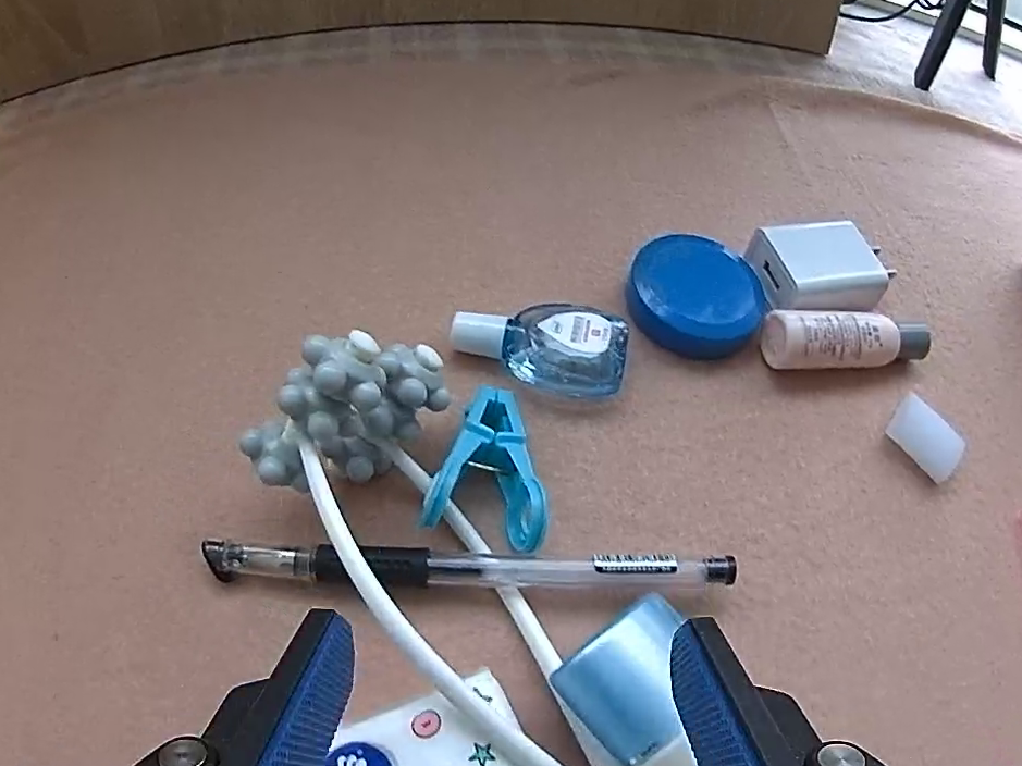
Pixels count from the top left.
Asked to hand over the left-hand one of the two as seen in the picture, which would you give, the blue cap located at (692, 296) or the blue clip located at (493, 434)?
Answer:
The blue clip.
One person says the blue clip is left of the blue cap located at (692, 296) in the camera view; another says right. Which word did the correct person use: left or right?
Answer:
Left.
If the photo were a map with north at the top, would the blue cap located at (692, 296) be north of the blue clip?
Answer:
Yes.
